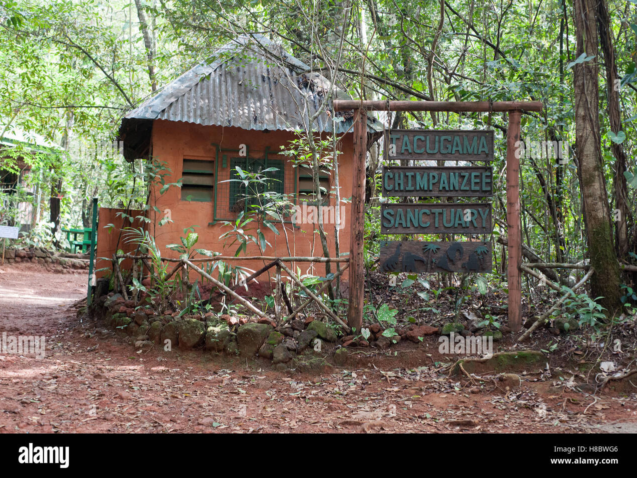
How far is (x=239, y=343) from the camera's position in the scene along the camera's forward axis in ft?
18.9

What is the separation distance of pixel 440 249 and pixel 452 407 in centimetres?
186

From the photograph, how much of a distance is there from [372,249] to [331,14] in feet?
14.3

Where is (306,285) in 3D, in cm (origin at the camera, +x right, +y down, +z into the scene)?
(-15, 56, 618)

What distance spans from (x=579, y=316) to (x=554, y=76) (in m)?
3.91

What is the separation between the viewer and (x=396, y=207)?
5590 millimetres

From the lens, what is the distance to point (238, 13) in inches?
342

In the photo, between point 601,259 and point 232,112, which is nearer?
point 601,259

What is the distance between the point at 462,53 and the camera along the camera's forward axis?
887 cm

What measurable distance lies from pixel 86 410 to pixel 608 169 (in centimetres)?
689

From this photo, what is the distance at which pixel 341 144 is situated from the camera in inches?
338

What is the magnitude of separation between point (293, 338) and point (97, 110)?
12399mm

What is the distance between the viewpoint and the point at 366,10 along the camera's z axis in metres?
10.2

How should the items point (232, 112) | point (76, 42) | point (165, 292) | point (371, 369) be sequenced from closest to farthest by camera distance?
point (371, 369), point (165, 292), point (232, 112), point (76, 42)

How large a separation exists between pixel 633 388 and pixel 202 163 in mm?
6703

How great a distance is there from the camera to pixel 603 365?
4728 millimetres

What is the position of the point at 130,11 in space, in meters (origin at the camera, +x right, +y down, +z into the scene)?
(-9.66, -11.64, 26.21)

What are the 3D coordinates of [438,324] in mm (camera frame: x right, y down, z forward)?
(1426, 1013, 6083)

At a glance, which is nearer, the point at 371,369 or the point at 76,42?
the point at 371,369

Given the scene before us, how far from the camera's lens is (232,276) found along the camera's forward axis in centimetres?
702

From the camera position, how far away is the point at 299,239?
850cm

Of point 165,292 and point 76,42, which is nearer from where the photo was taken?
point 165,292

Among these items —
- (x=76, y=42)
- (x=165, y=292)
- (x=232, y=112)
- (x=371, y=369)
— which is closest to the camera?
(x=371, y=369)
